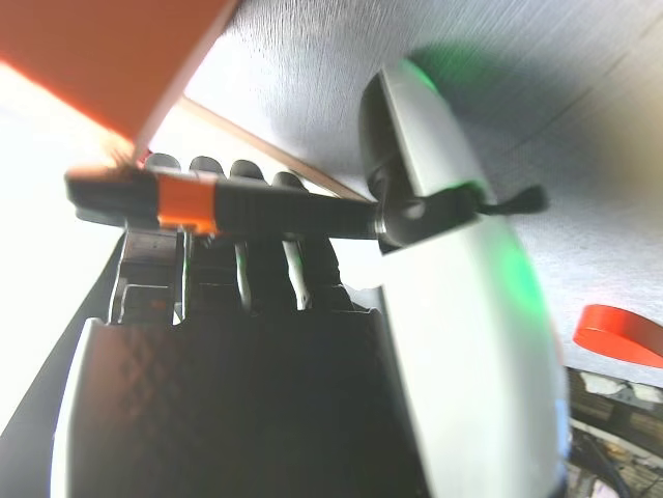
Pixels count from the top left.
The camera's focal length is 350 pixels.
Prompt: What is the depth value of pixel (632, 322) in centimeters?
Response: 19.5cm

